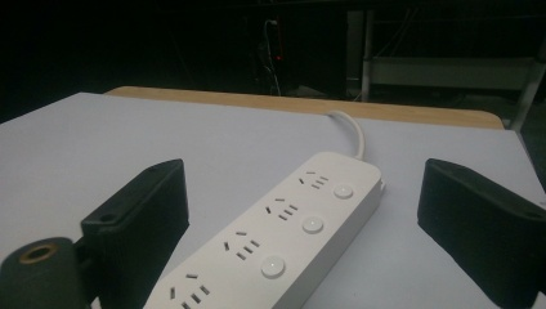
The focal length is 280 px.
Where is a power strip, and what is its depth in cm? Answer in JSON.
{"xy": [283, 234], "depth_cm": 19.3}
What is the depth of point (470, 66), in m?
1.395
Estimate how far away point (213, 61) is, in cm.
168.2
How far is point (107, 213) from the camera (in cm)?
6.2
